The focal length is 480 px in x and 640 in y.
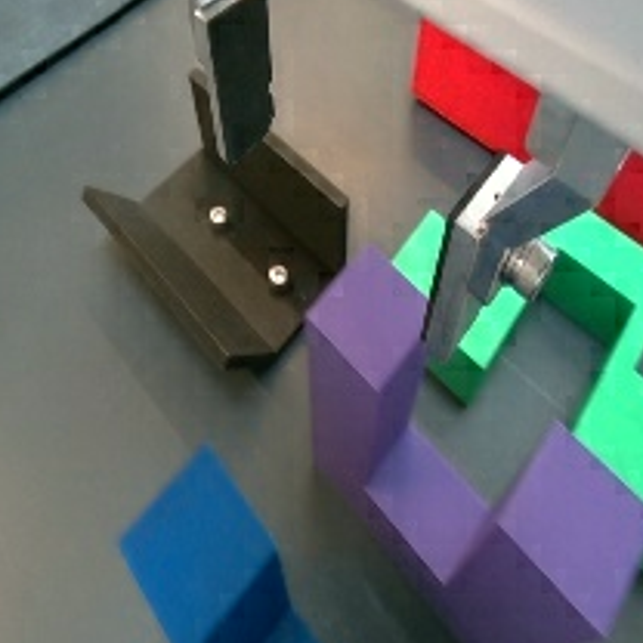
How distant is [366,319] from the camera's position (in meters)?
0.151

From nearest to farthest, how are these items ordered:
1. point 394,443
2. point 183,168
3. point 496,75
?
point 394,443
point 496,75
point 183,168

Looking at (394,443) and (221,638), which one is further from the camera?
(394,443)

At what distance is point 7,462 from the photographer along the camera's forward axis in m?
0.237

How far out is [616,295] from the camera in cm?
24.0

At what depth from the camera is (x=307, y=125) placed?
333mm

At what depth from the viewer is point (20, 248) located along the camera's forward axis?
0.292 meters

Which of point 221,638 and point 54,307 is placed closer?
point 221,638

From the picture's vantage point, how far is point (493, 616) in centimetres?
15.9

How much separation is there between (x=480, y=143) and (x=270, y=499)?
0.721ft

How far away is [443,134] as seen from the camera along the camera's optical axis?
32.7 centimetres

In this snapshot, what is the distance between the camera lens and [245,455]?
23.7 cm

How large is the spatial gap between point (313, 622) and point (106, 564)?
0.316 ft

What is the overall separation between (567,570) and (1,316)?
11.54 inches

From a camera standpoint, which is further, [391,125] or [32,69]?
[32,69]

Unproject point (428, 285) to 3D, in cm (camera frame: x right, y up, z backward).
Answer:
(5.3, 1.3, -24.0)

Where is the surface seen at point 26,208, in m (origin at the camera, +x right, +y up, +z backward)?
(-0.191, 0.055, -0.306)

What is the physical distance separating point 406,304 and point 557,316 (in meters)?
0.155

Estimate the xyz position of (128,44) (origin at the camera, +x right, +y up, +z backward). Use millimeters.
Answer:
(-152, 164, -374)

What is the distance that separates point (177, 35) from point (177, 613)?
35.4 cm

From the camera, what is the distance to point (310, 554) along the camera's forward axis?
8.60 inches

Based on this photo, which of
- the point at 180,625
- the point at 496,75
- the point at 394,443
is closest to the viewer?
the point at 180,625

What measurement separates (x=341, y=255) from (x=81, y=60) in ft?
0.842
